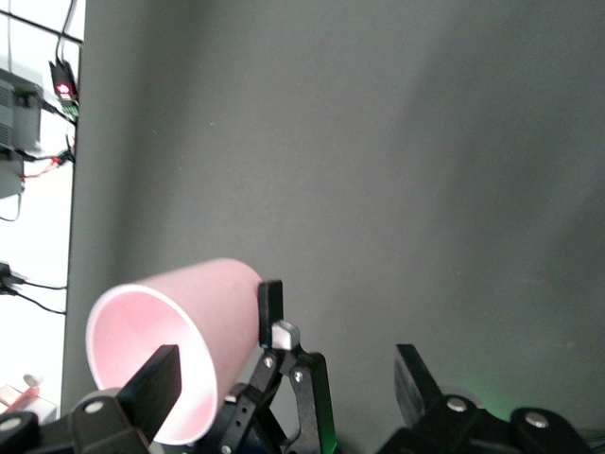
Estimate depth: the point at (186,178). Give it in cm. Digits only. 65.7
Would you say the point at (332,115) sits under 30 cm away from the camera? No.
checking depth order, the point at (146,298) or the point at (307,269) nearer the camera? point at (146,298)
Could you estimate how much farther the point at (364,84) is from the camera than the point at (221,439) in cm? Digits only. 31.4
